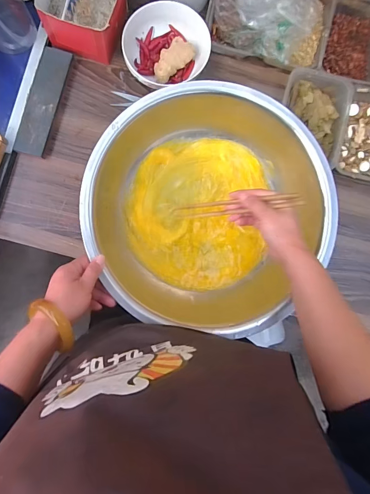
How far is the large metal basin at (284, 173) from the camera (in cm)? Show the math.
Edge pixels: (79, 204), (338, 204)
True size ≈ 42.9 cm
Size in pixels = 338 − 79 = 259 px
Focal length ≈ 330 px
Distance from the camera = focal length × true size ÷ size in pixels = 330 × 42.9 ÷ 259 = 54.7 cm
